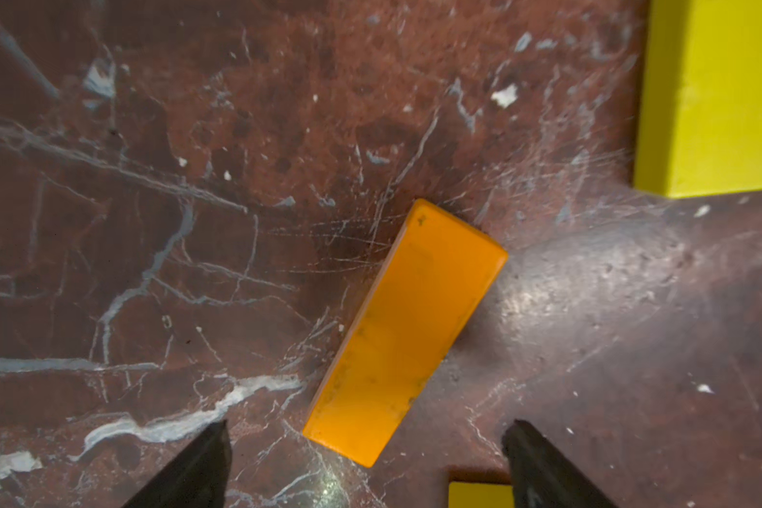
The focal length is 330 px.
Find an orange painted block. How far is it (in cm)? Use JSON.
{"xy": [443, 264], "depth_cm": 9.3}
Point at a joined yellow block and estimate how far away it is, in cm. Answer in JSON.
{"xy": [741, 21], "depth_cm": 7.0}
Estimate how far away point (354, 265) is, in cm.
11.1
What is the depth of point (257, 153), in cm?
10.4
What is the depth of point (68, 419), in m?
0.15
